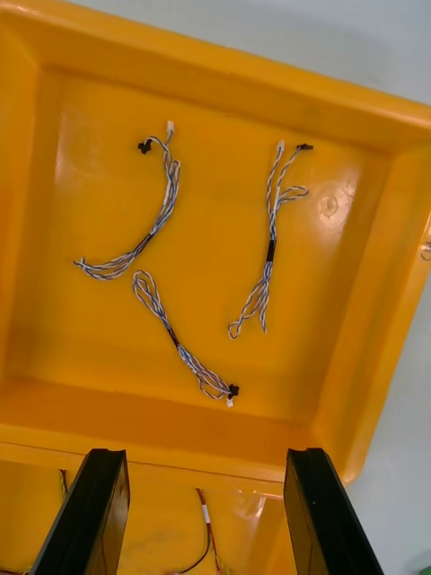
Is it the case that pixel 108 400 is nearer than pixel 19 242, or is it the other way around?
pixel 19 242

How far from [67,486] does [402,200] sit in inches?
16.04

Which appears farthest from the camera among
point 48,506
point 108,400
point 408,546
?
point 408,546

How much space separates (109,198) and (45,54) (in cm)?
11.2

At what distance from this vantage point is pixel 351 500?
1.256ft

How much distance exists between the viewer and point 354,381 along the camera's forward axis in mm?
306

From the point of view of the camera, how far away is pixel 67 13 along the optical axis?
22.0 centimetres

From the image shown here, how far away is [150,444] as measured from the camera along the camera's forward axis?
282mm

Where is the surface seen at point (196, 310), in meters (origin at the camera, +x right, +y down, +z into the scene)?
(-0.011, 0.021, 0.323)

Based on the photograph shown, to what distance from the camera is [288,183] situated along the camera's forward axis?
0.306 meters

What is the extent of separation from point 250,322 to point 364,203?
0.148 meters

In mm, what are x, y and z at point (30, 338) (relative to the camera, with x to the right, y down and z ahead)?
(-160, 46, 319)

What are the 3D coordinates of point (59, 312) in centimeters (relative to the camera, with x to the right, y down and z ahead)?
(-13.2, 2.2, 31.6)

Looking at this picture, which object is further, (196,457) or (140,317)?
(140,317)

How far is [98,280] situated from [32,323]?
72mm

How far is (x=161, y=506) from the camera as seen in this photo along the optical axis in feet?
1.190

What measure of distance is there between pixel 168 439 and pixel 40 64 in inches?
12.34

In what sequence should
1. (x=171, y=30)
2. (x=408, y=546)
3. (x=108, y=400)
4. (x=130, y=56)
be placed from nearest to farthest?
(x=130, y=56) < (x=171, y=30) < (x=108, y=400) < (x=408, y=546)

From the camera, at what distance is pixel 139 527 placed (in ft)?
1.200

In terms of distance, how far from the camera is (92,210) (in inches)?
11.80

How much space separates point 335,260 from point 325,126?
11.4 cm

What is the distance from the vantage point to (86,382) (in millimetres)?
332
